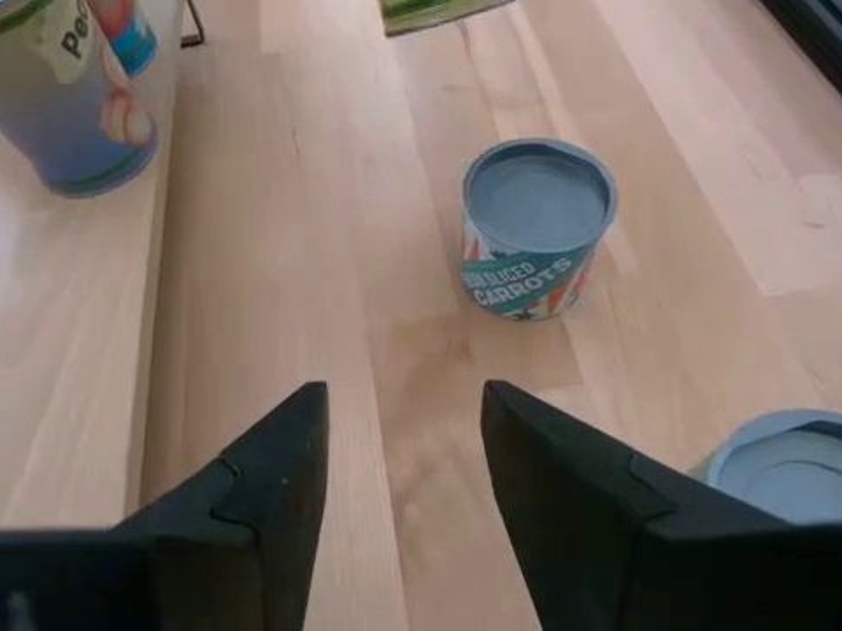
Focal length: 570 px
For alignment with the can @ column 539, row 184, would you move the gripper left or right?

right

wrist camera: gripper needs up or down to point at the can @ column 539, row 184?

Direction: up.

How far is it, along the gripper's heading, from the fingertips to the can @ column 539, row 184?

0.164 m in the pointing direction.

